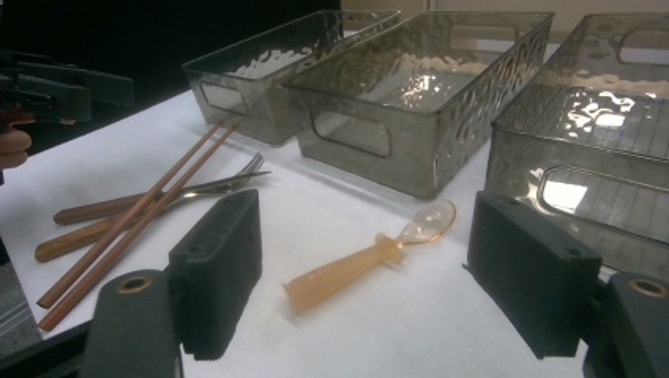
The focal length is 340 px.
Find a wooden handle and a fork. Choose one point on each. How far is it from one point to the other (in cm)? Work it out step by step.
Wooden handle: at (321, 282), depth ~ 20.7 cm
Fork: at (57, 248), depth ~ 27.9 cm
Offset across the image ~ 21.9 cm
Depth offset = 27.9 - 20.7 = 7.2 cm
Straight-line distance = sqrt(offset across the image**2 + depth offset**2) = sqrt(21.9**2 + 7.2**2) = 23.1 cm
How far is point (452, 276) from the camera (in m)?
0.214
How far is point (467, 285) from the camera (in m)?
0.207
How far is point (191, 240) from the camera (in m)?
0.077
